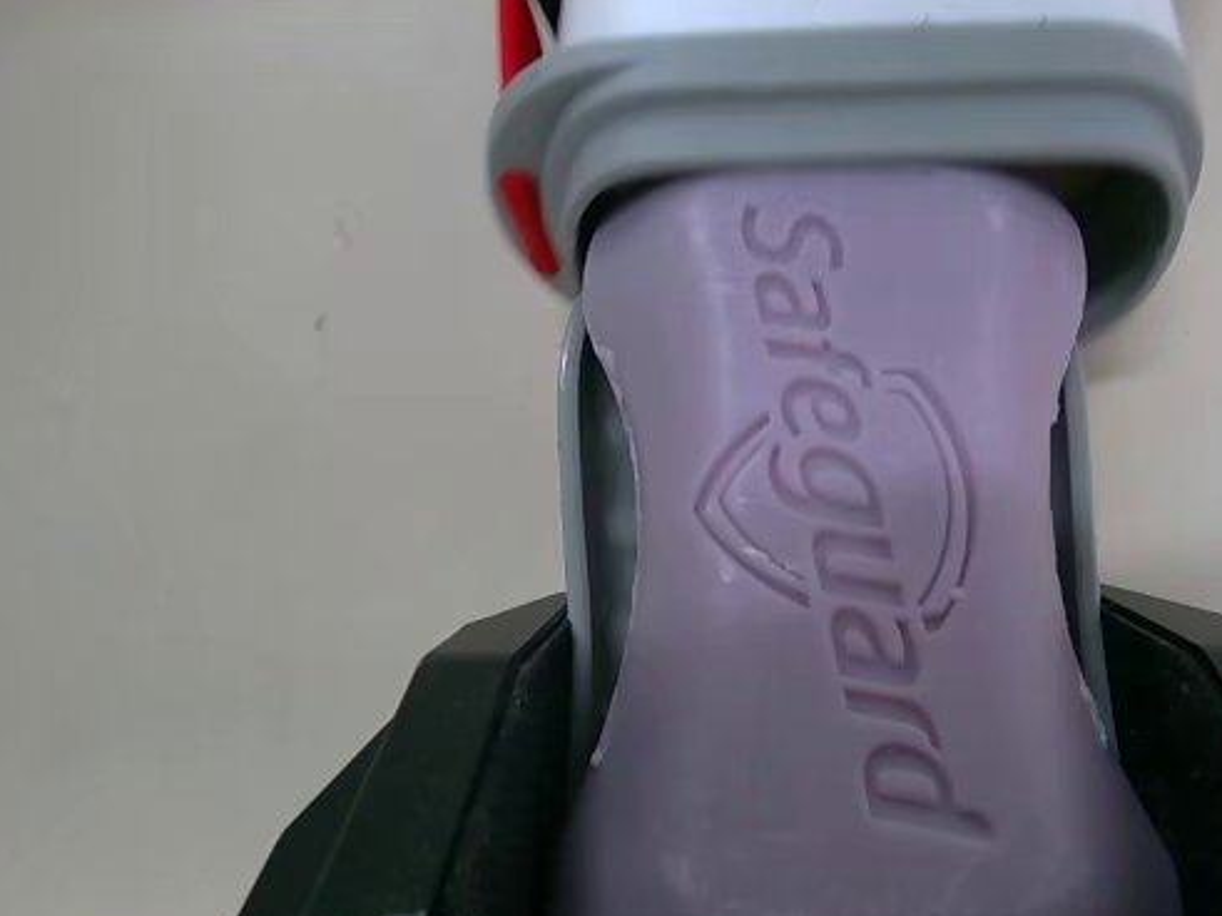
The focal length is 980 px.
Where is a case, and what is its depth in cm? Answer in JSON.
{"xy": [859, 78], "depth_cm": 7.8}
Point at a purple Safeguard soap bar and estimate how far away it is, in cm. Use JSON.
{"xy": [859, 800], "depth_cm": 6.7}
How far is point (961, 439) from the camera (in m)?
0.072
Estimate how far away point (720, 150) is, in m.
0.080
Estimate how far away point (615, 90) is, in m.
0.076
